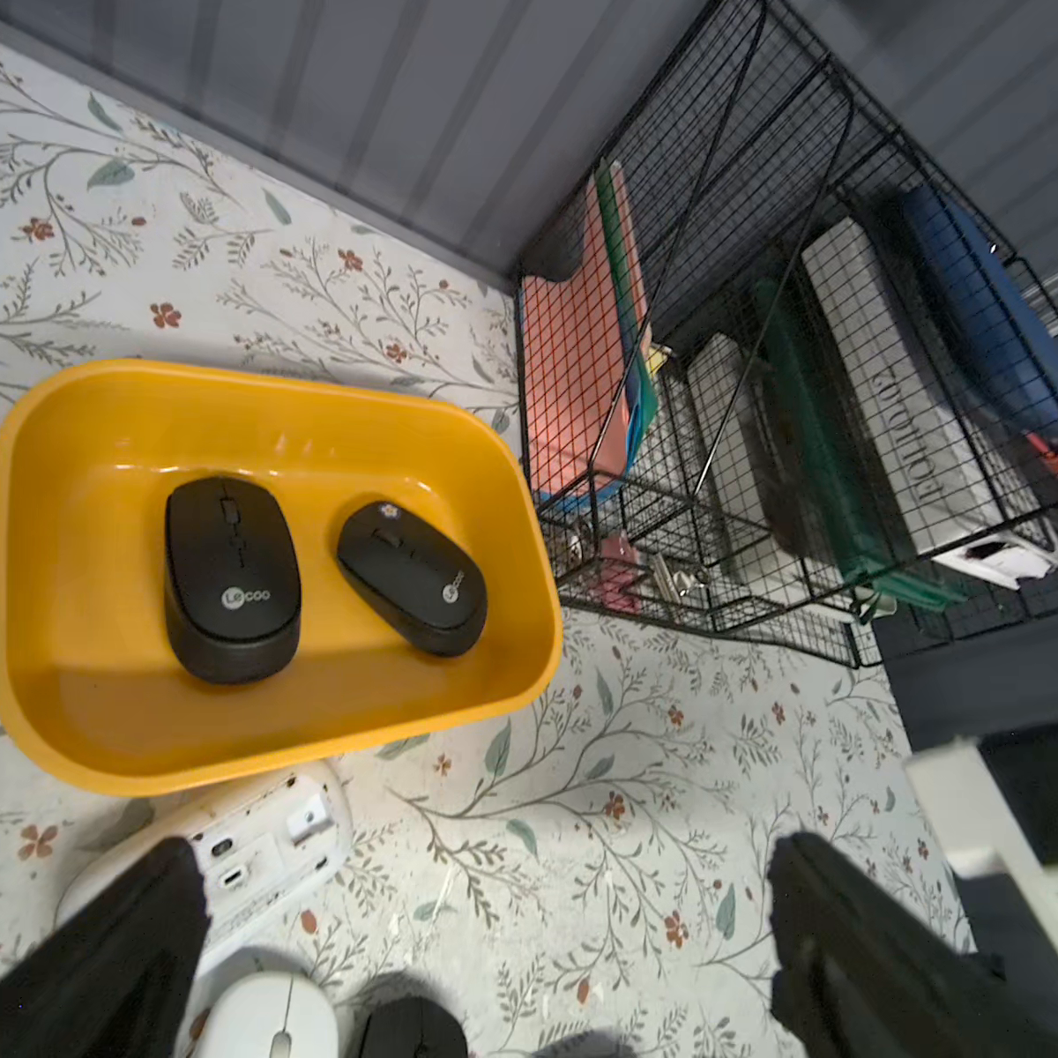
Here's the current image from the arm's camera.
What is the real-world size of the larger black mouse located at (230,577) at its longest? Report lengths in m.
Best guess, 0.095 m.

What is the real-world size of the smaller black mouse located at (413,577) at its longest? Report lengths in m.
Best guess, 0.096 m.

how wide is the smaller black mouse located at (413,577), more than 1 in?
yes

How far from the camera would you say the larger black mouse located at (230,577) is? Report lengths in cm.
26.9 cm.

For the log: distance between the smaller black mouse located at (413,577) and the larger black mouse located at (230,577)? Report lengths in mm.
roughly 94 mm

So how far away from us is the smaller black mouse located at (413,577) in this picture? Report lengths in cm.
It's 32.4 cm away.

